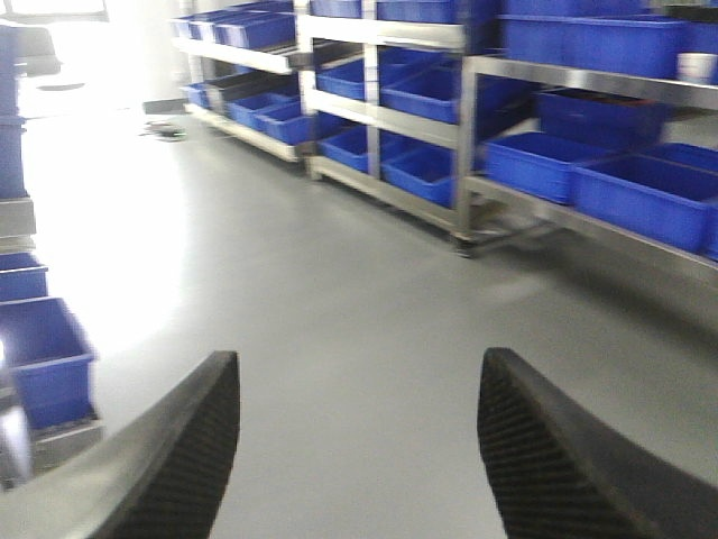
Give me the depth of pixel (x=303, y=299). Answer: About 222.4 cm.
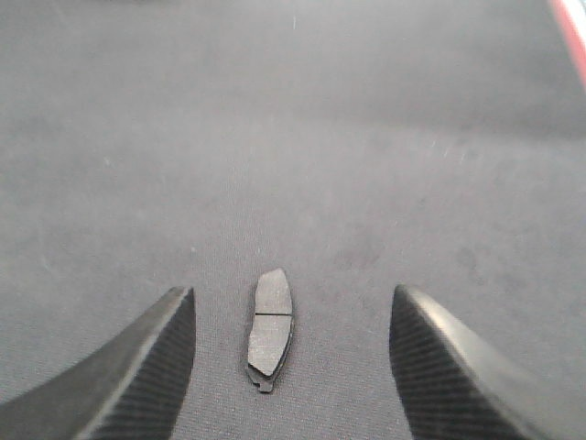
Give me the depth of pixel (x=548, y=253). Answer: About 45.4 cm.
